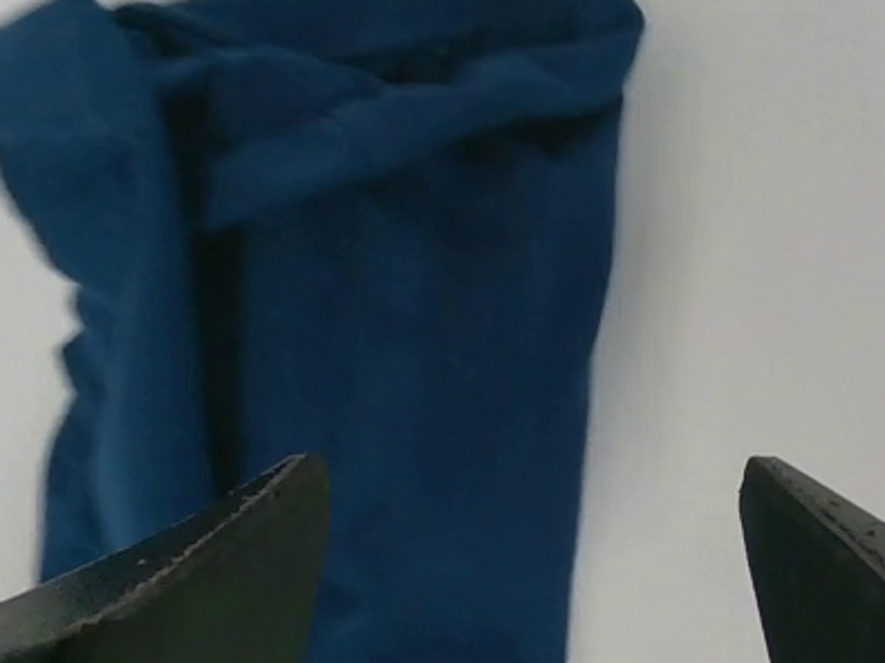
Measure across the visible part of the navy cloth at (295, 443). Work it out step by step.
True size ≈ 17.3 cm
Opposite edges: (47, 474), (585, 407)
Apparent size = √((585 − 47)² + (474 − 407)²) = 542 px
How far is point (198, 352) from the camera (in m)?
0.230
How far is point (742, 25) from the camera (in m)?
0.259
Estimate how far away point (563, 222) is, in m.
0.253
